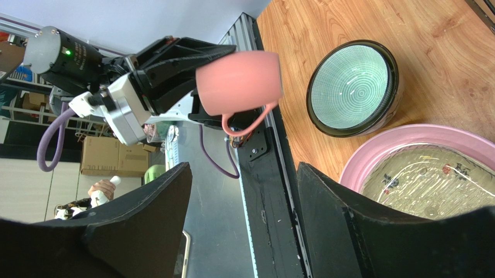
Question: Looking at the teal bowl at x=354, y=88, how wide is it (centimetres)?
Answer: 12.5 centimetres

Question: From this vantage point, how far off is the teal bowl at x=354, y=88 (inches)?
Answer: 13.5 inches

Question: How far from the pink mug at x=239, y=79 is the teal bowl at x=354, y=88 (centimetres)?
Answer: 16.3 centimetres

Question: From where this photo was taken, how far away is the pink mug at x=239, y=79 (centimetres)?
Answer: 30.3 centimetres

